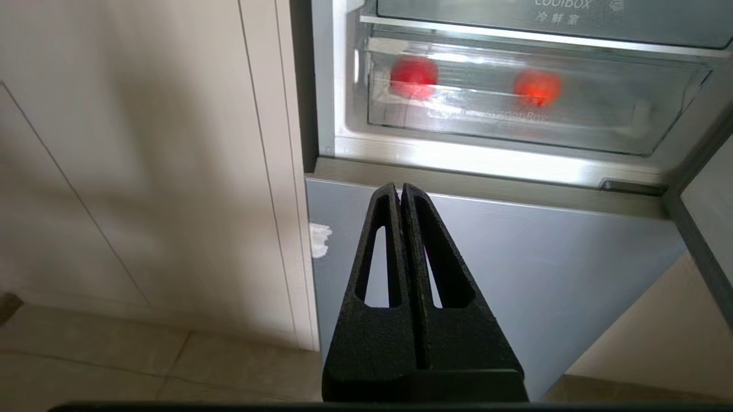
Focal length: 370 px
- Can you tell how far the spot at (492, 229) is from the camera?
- 599 millimetres
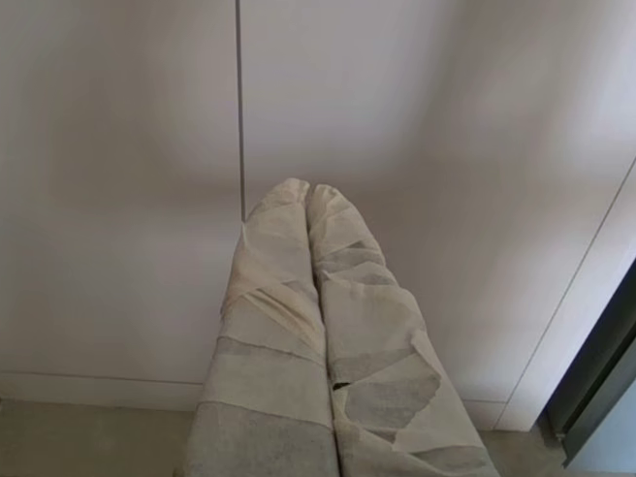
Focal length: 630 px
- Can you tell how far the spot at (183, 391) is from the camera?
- 1111 millimetres
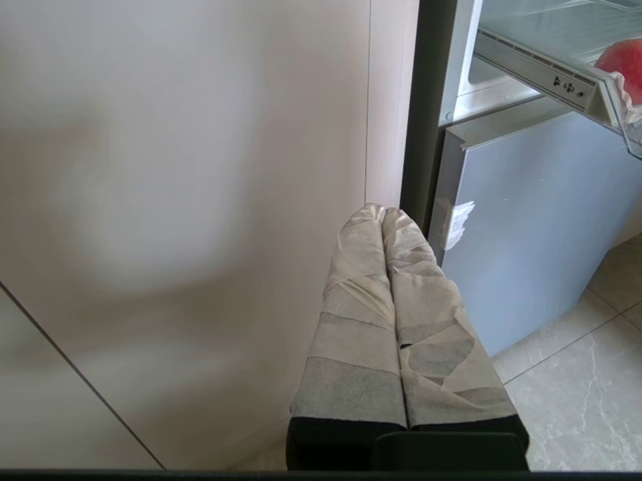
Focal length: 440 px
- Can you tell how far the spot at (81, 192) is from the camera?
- 467 millimetres
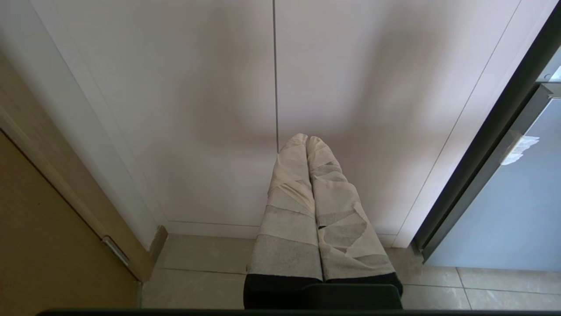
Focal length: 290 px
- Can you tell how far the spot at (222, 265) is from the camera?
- 1116 millimetres
